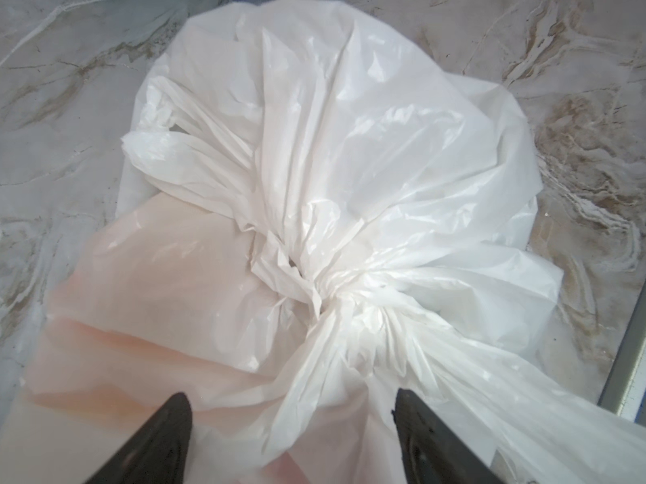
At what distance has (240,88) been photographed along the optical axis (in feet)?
0.371

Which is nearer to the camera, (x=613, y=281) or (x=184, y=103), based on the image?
(x=184, y=103)

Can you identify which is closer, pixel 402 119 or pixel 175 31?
pixel 402 119

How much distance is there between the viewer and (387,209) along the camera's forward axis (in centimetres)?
10.4

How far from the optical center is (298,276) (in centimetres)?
10.5

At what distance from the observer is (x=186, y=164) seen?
133 millimetres

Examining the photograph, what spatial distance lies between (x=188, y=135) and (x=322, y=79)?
2.99 inches

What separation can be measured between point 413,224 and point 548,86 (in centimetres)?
22.5

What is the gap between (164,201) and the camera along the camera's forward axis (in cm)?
14.0

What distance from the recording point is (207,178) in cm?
13.2

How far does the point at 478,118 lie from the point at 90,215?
291 mm

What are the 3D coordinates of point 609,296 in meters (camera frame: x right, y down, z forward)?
(0.188, 0.034, 0.200)

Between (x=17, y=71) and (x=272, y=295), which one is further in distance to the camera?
(x=17, y=71)

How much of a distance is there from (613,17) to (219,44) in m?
0.323

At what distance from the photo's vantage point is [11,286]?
210 mm

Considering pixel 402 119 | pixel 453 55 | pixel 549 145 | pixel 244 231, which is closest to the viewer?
pixel 402 119

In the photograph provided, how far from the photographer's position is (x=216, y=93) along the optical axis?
4.60 inches

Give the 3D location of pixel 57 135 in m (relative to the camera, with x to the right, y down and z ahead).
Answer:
(-0.265, -0.100, 0.249)

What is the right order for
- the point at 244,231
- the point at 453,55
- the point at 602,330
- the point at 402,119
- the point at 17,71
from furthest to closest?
the point at 17,71 > the point at 453,55 > the point at 602,330 > the point at 244,231 > the point at 402,119

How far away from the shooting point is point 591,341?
7.61 inches

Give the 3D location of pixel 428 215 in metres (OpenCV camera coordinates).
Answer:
(0.039, -0.009, 0.107)

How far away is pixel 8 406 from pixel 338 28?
33.0 cm
